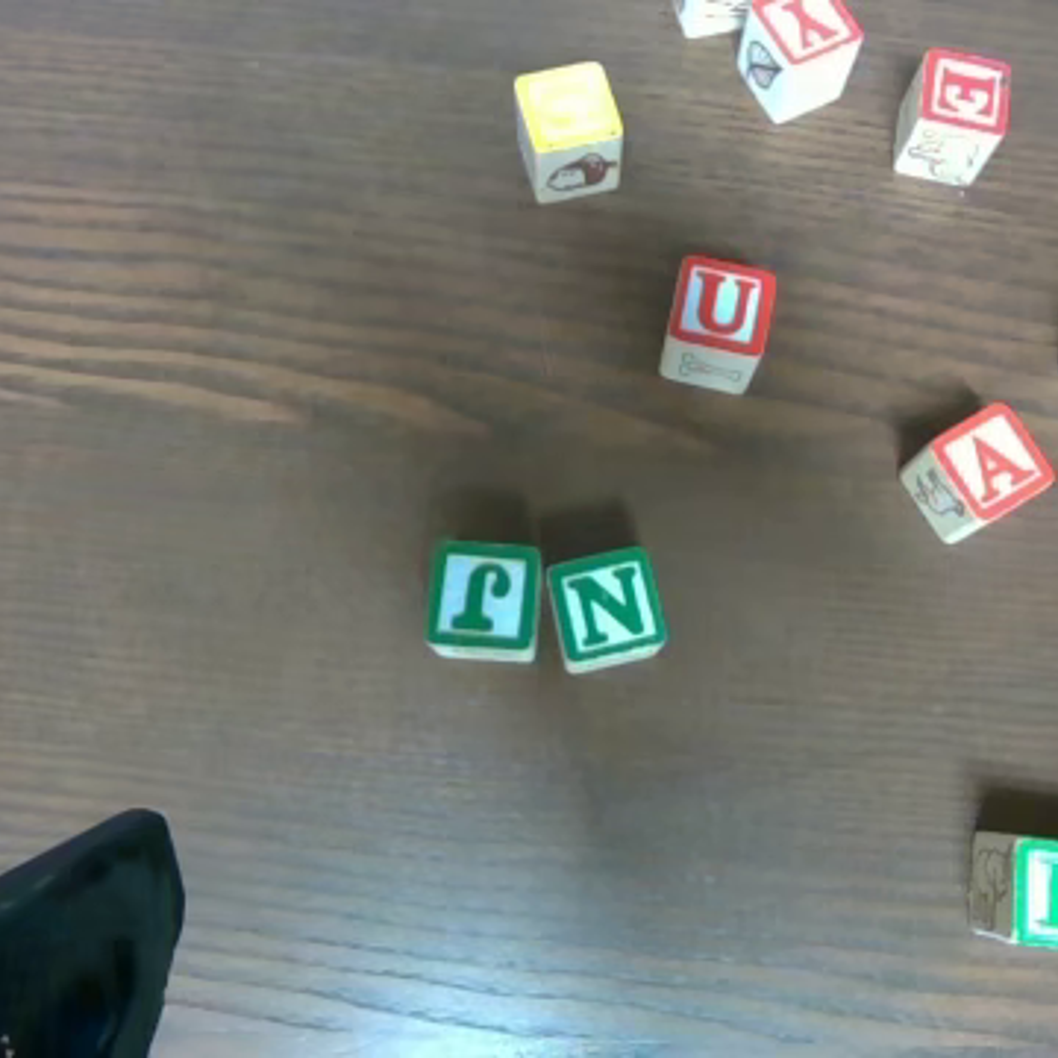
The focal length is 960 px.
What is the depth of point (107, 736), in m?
0.28
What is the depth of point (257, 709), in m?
0.29
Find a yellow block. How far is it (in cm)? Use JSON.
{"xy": [565, 101], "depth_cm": 31.1}
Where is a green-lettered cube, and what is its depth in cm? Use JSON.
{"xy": [489, 574], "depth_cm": 27.2}
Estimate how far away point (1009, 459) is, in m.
0.29
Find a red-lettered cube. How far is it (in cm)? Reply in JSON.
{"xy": [977, 471], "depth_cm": 29.1}
